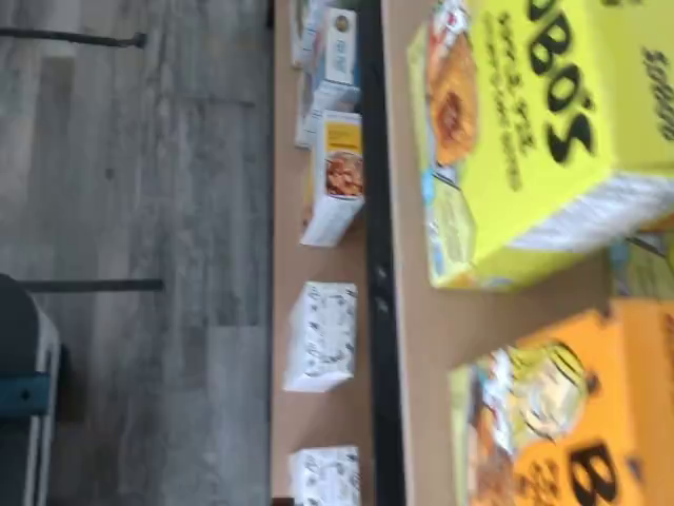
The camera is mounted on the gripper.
1. Tell me how far into the scene the orange carton located at (574,422) sits, measured from the camera. Report lengths in cm. A rough figure will do. Number only.
21
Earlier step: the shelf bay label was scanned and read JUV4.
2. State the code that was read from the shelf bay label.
JUV4
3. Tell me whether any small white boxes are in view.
Yes, there are small white boxes on the shelf.
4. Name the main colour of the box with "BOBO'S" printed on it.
Yellow
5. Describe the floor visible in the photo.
Grey wood-look planks
